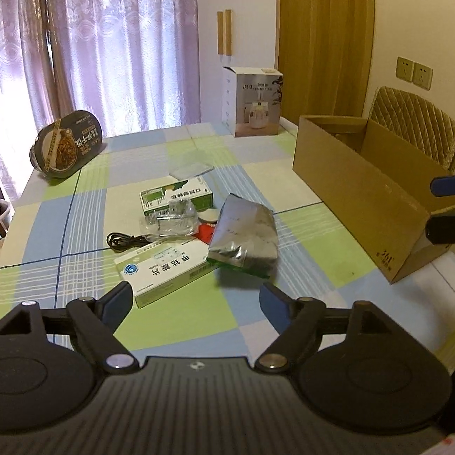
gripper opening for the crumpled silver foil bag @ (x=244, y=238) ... 0.082 m
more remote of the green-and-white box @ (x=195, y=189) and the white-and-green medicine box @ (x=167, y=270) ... the green-and-white box
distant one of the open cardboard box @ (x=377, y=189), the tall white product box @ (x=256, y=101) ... the tall white product box
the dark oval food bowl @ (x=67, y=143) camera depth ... 0.526 m
